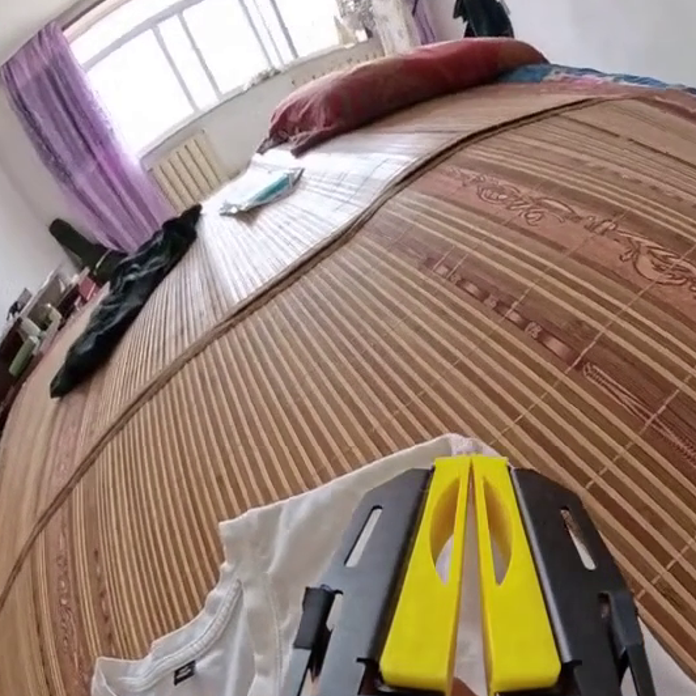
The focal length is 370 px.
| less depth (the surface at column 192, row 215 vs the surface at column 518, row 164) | the surface at column 518, row 164 |
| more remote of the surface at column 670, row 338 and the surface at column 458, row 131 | the surface at column 458, row 131 |
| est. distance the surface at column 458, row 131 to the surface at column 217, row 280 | 0.420 metres |
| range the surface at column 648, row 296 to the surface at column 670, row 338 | 0.039 metres |
